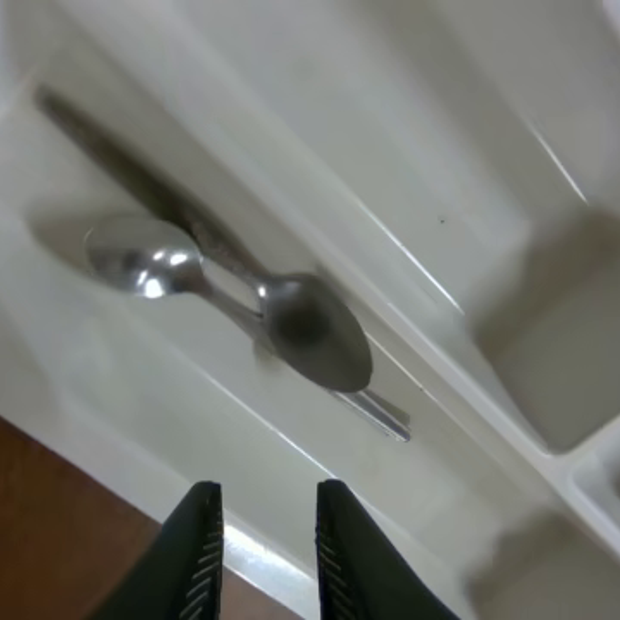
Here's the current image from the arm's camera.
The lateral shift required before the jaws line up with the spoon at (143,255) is four centimetres left.
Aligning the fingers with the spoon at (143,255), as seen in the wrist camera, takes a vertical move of one centimetre up.
